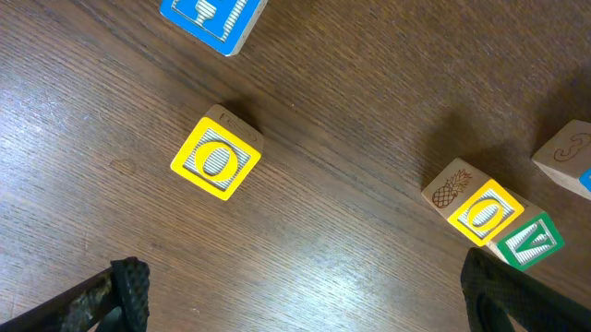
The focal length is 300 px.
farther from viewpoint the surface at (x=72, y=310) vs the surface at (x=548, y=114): The surface at (x=548, y=114).
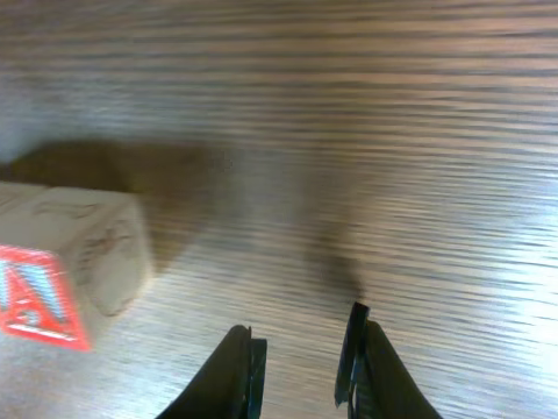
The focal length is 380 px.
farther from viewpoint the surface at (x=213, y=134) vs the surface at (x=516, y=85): The surface at (x=213, y=134).
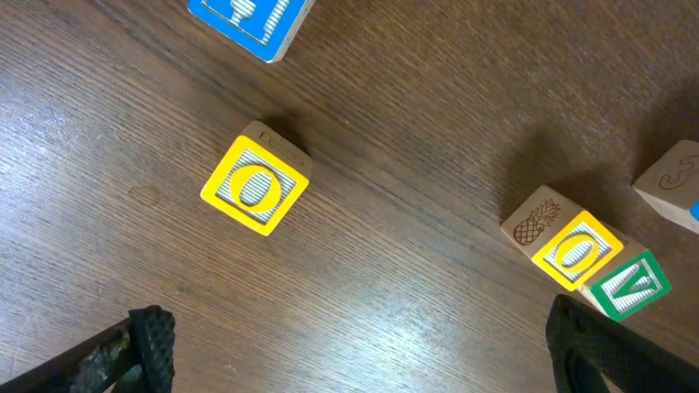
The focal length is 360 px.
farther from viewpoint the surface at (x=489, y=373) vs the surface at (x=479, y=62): The surface at (x=489, y=373).
